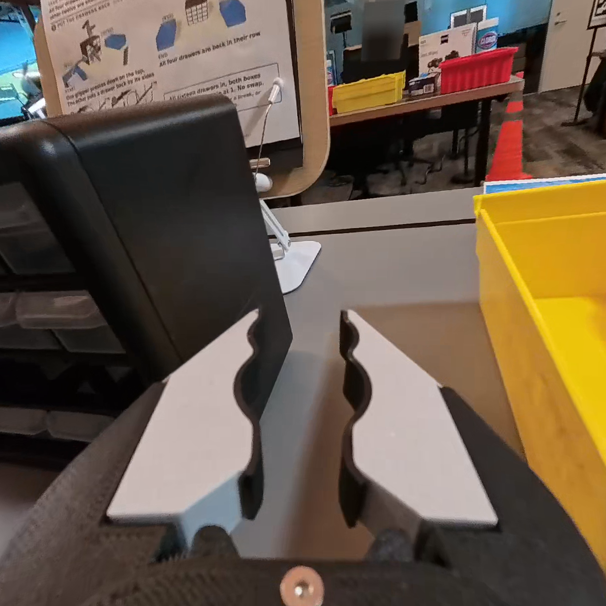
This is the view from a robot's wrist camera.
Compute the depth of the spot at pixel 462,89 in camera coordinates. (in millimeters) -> roughly 1602mm
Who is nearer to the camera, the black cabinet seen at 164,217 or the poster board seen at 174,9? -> the black cabinet
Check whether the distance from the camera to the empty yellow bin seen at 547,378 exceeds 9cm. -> yes
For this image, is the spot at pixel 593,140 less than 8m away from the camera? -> yes
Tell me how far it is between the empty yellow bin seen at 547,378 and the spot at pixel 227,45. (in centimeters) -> roughly 39.9cm
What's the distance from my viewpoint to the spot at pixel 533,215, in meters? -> roughly 0.318m
